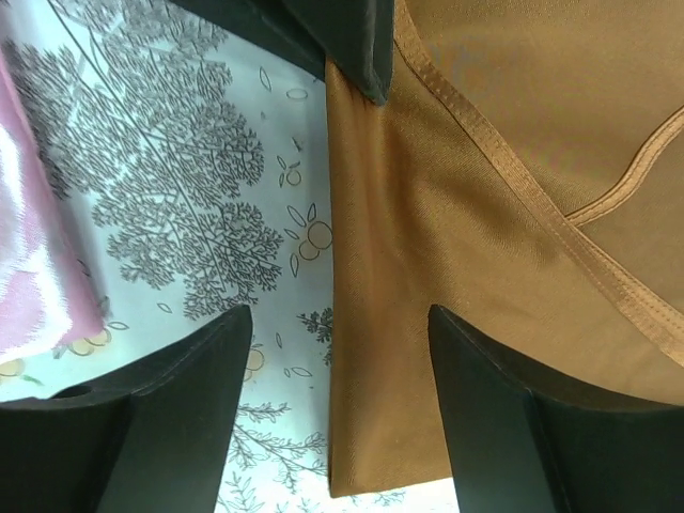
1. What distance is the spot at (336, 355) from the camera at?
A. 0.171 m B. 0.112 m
A
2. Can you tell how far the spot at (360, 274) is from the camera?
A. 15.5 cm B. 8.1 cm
A
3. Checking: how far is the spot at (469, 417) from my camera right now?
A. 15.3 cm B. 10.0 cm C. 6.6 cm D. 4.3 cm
B
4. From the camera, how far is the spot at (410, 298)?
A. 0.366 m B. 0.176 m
B
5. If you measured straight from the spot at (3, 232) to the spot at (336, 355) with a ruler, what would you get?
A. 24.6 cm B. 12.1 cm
B
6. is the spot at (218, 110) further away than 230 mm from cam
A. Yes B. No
B
